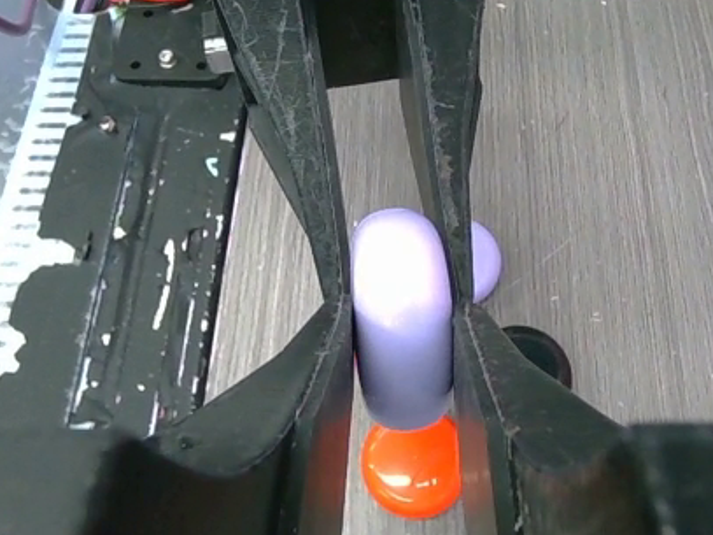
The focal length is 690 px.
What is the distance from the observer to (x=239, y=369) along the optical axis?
35.1cm

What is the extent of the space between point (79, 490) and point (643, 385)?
1.095 ft

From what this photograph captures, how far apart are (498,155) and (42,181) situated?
0.258 metres

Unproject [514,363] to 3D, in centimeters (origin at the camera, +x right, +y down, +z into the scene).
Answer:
(2.4, 1.5, 10.3)

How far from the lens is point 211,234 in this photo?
1.247 feet

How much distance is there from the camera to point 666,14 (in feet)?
1.344

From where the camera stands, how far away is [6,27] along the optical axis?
1.146ft

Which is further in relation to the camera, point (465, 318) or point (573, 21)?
point (573, 21)

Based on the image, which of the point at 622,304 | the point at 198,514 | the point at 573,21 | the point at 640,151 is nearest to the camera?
the point at 198,514

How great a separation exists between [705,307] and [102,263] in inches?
12.44

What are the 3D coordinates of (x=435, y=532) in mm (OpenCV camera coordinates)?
(36, 119, 314)

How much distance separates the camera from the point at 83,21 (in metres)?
0.443

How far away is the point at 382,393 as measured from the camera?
142 millimetres

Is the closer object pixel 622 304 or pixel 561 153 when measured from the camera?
pixel 622 304

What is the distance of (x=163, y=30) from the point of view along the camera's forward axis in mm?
425

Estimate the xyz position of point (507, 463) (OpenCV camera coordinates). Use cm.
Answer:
(1.5, 1.9, 6.7)

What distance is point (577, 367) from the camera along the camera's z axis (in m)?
0.335

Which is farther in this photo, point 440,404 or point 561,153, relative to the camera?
point 561,153

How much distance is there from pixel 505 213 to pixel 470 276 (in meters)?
0.219

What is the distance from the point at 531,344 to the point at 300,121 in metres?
0.210

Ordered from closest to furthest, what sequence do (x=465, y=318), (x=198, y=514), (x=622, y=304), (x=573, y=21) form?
(x=198, y=514) < (x=465, y=318) < (x=622, y=304) < (x=573, y=21)

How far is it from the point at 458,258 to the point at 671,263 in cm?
24.0

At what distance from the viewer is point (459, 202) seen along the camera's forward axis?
6.08 inches
